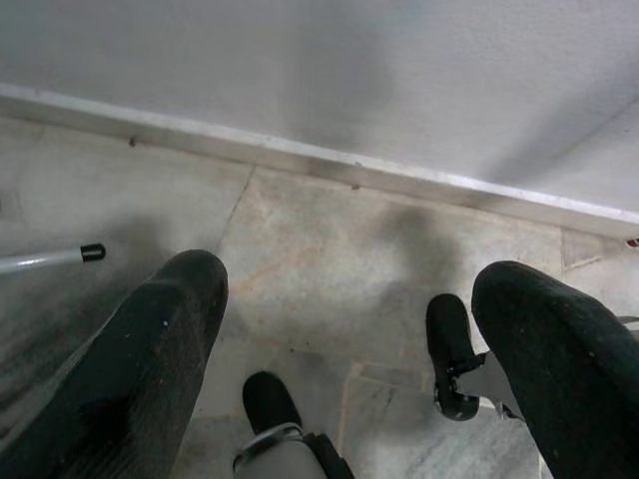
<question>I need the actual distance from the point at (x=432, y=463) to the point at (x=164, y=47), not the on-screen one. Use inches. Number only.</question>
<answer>27</answer>
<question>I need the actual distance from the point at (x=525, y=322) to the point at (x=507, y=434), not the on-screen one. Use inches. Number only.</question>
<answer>27</answer>
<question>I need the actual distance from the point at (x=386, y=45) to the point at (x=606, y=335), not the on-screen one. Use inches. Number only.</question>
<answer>15</answer>
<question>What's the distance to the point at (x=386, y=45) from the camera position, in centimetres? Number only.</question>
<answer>38</answer>
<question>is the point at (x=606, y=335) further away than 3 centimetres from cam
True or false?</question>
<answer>True</answer>
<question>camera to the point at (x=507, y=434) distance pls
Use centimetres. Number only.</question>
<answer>65</answer>
